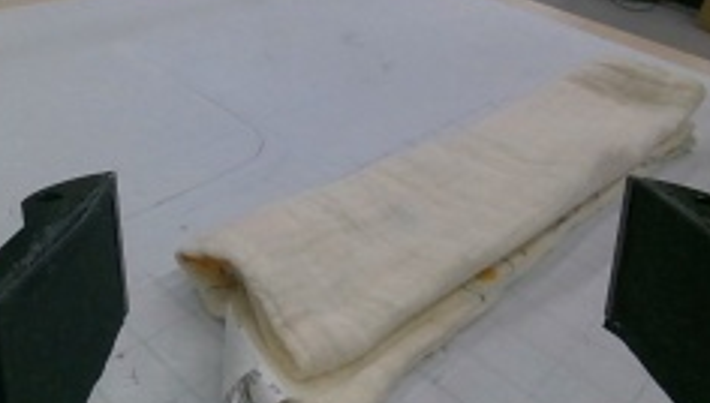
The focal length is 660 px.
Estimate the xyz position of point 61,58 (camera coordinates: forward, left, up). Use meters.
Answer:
(0.353, 0.165, 0.080)

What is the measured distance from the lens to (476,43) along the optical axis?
1.552 feet

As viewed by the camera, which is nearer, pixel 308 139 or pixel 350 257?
pixel 350 257

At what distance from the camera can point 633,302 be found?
0.331 feet

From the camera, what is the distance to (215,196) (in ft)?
0.888

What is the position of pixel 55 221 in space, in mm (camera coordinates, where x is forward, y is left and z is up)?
(81, 39, -3)

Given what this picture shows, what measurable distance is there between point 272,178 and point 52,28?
200 mm

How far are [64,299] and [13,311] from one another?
0.043ft

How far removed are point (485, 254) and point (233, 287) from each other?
0.296 ft

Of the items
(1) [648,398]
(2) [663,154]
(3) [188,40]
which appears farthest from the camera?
(3) [188,40]

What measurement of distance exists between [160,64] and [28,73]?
2.80 inches

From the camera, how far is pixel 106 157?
282mm

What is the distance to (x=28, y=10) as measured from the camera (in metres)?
0.399

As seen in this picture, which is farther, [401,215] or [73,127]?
[73,127]

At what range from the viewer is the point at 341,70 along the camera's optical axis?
39.8 centimetres

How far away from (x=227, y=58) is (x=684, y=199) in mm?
330

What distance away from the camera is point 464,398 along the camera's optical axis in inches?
8.14

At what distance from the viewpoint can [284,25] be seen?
17.45 inches

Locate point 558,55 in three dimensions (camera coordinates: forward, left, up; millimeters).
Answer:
(474, -143, 104)

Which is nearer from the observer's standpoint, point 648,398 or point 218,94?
point 648,398

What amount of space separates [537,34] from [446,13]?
0.071 meters

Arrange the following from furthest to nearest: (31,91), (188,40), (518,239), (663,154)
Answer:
(188,40) → (663,154) → (31,91) → (518,239)

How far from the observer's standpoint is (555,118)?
34.1 centimetres
